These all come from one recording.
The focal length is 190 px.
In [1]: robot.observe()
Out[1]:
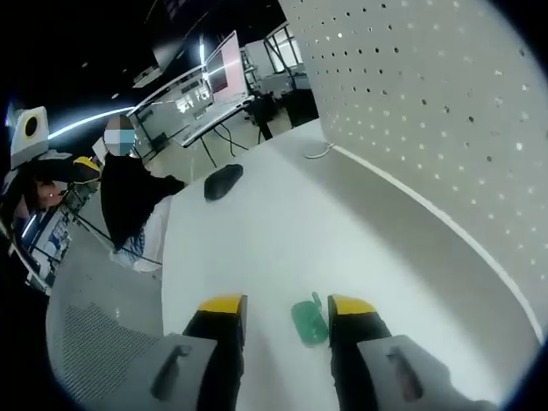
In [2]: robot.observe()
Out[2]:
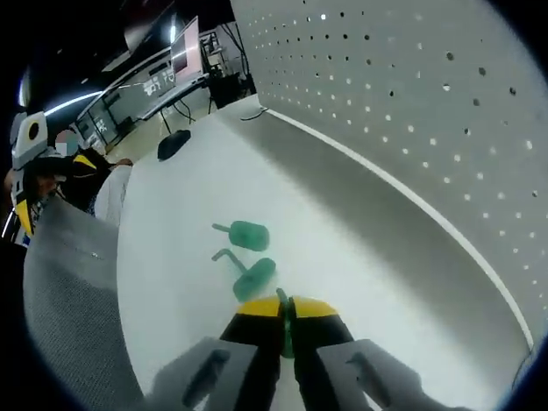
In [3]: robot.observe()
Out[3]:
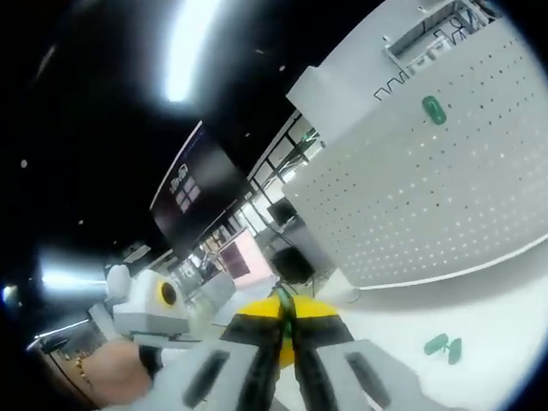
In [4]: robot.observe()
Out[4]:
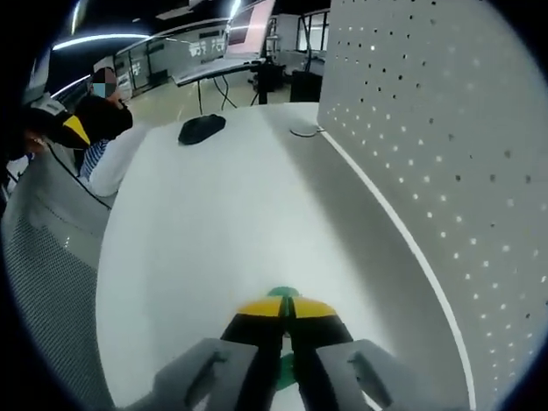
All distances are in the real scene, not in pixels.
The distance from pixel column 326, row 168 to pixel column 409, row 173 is 12 centimetres.
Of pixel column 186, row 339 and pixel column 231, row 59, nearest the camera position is pixel column 186, row 339.
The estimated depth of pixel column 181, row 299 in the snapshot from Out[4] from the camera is 14 centimetres.
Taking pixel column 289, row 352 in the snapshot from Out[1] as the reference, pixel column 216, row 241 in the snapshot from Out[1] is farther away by 14 centimetres.
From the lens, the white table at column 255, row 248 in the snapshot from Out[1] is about 23 centimetres away.
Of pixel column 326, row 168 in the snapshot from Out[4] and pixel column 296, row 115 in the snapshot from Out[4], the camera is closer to pixel column 326, row 168 in the snapshot from Out[4].
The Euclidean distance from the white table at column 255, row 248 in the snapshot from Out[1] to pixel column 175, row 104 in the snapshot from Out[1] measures 663 centimetres.
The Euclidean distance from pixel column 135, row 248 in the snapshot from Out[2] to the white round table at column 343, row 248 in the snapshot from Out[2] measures 28 centimetres.
